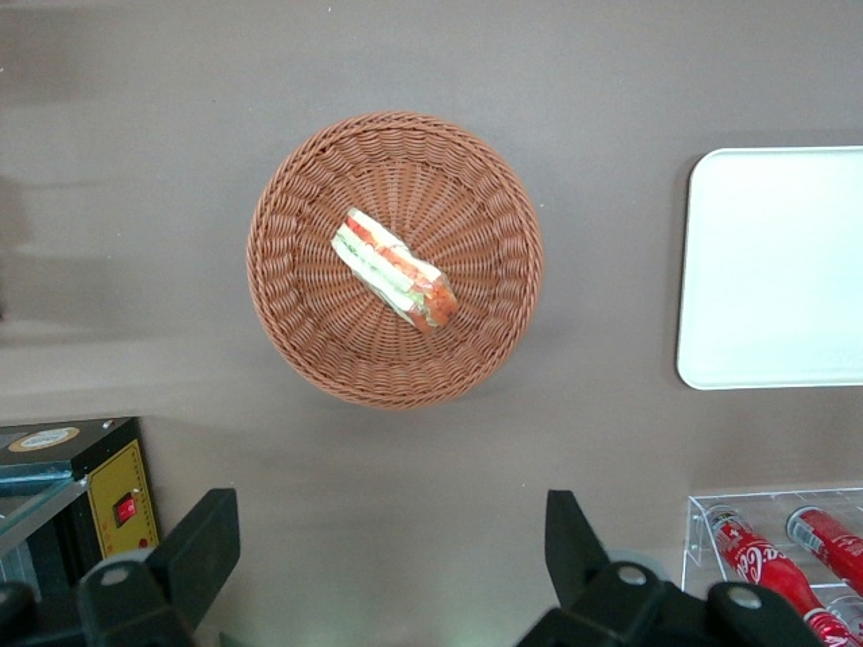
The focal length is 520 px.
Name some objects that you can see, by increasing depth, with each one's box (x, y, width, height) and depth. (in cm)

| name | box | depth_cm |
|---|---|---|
| wrapped sandwich | [332, 208, 125, 125] | 44.8 |
| black and yellow machine | [0, 418, 159, 179] | 48.1 |
| brown wicker basket | [247, 112, 295, 296] | 54.9 |
| red soda bottle | [707, 505, 153, 142] | 55.8 |
| white tray | [678, 147, 185, 243] | 58.2 |
| red soda bottle | [786, 507, 77, 87] | 60.3 |
| clear plastic container | [681, 488, 182, 119] | 63.9 |

